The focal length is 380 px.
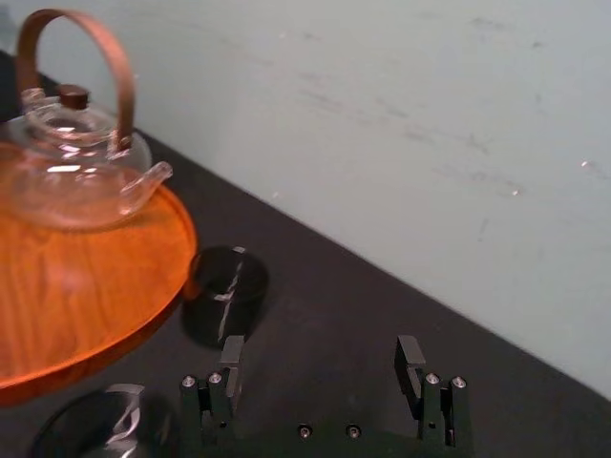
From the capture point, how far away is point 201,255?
0.309 metres

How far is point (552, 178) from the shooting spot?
370 mm

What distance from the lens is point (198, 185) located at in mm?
523

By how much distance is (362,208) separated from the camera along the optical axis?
480mm

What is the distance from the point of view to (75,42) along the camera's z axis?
2.039 ft

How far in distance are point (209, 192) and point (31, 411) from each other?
33.5 centimetres

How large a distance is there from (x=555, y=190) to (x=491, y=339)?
181 mm

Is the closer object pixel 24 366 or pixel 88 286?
pixel 24 366

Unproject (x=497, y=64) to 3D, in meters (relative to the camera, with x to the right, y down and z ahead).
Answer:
(0.183, -0.164, 0.358)

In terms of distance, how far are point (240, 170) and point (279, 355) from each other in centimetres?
30.9

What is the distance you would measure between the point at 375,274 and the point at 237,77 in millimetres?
316

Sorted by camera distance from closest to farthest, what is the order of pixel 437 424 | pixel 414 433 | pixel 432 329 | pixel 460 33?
pixel 437 424
pixel 414 433
pixel 460 33
pixel 432 329

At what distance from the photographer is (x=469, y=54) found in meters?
0.366

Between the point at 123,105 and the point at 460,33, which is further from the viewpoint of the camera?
the point at 460,33

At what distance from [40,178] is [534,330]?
533 mm

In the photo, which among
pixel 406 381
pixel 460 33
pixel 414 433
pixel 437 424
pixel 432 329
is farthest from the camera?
pixel 432 329

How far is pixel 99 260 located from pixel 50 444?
0.196 m

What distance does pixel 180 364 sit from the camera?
0.942ft

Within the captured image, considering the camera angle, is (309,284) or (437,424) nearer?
(437,424)

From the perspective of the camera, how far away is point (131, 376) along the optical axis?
26.7 centimetres

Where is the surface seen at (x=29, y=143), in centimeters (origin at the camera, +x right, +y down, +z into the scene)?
(-24.8, -8.1, 33.1)

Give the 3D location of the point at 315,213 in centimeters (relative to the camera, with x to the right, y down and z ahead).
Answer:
(1.1, -2.9, 51.4)

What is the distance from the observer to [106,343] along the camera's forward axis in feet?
0.910
